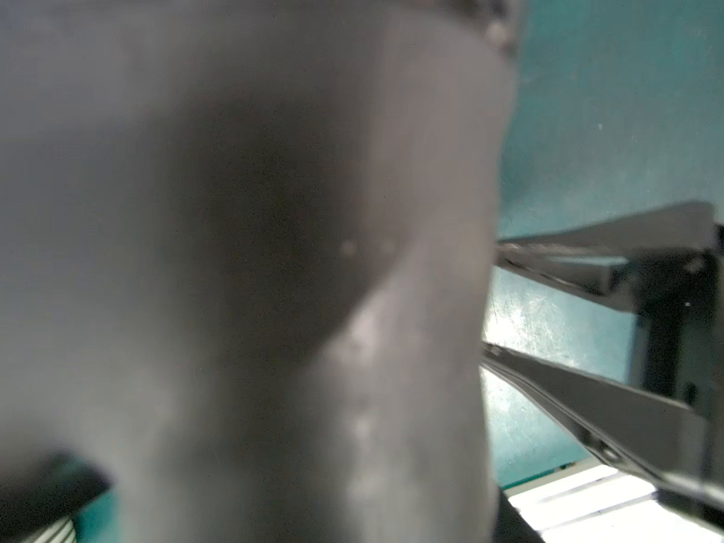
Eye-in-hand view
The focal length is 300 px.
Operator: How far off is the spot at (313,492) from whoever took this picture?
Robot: I'd say 19.2cm.
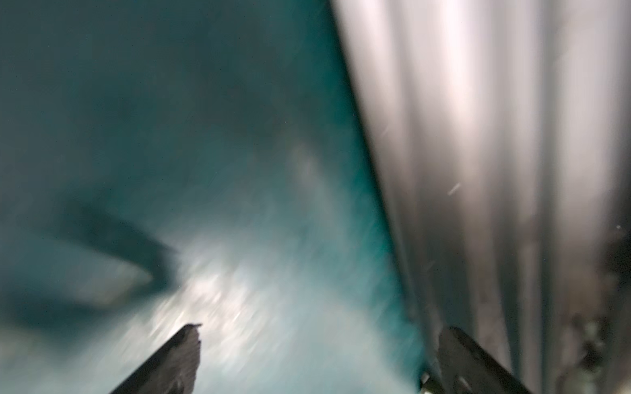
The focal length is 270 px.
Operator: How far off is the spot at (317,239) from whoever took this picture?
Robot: I'd say 14.0cm.
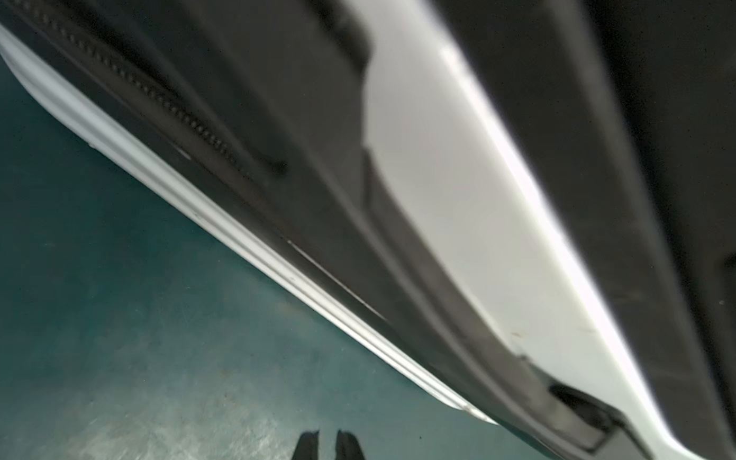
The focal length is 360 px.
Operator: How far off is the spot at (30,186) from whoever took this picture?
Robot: I'd say 14.2cm.
